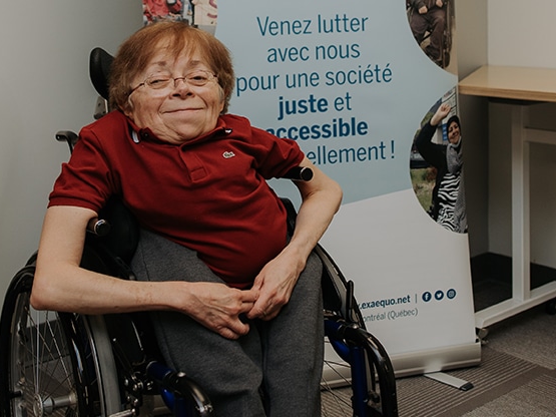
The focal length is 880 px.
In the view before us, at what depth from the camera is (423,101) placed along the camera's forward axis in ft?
8.86

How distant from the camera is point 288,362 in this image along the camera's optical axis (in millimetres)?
1744

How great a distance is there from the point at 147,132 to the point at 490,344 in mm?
1679

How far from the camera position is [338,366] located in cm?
270

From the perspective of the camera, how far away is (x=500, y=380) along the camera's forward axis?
9.03ft

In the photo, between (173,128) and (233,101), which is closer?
(173,128)

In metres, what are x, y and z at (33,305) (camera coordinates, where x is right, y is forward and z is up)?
(-0.47, 1.71, -0.19)

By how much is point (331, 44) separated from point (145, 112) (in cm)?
90

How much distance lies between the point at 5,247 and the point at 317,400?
5.01 ft

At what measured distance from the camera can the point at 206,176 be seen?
71.4 inches

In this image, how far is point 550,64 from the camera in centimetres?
323

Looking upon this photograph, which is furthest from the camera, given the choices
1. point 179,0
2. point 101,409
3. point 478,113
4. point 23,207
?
point 478,113

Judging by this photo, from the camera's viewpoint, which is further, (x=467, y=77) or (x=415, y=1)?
(x=467, y=77)

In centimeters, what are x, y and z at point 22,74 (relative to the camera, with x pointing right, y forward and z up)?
(-81, 284, 43)

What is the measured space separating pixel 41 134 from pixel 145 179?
123 cm

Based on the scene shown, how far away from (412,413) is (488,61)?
1524mm

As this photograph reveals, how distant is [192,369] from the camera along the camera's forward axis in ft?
5.59

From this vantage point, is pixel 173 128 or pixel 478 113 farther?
pixel 478 113

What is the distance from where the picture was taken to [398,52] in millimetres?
2651

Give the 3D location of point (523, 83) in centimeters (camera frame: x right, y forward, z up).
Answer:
(80, 285, 41)

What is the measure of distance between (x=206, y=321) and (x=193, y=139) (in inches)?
15.6

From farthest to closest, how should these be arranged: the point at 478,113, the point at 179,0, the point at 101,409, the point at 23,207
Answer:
the point at 478,113 → the point at 23,207 → the point at 179,0 → the point at 101,409

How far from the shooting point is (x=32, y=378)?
8.20 feet
